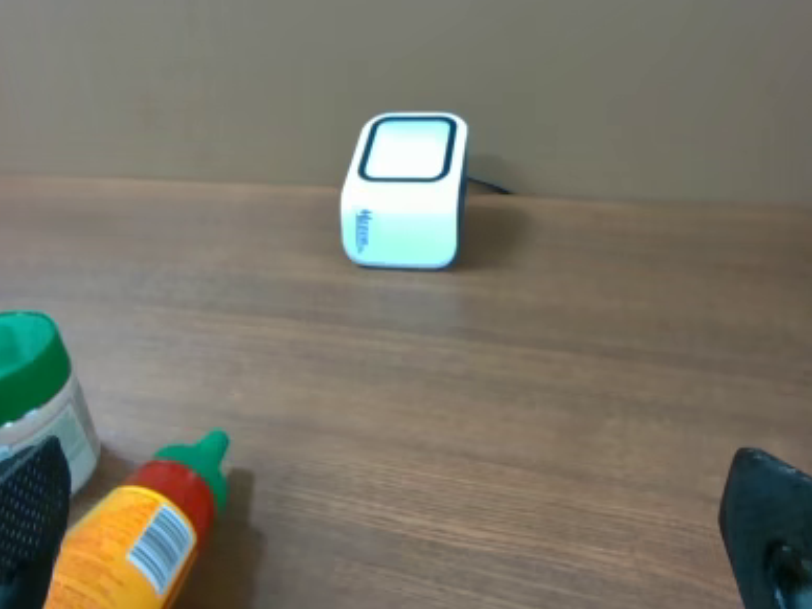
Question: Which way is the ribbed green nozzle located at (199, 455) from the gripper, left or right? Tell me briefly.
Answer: Should be left.

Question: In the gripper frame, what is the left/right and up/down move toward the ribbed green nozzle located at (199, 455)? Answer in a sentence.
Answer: Shift 9.2 centimeters left and 15.4 centimeters down.

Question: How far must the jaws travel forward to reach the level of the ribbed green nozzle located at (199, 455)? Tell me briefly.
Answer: About 17.1 centimeters.

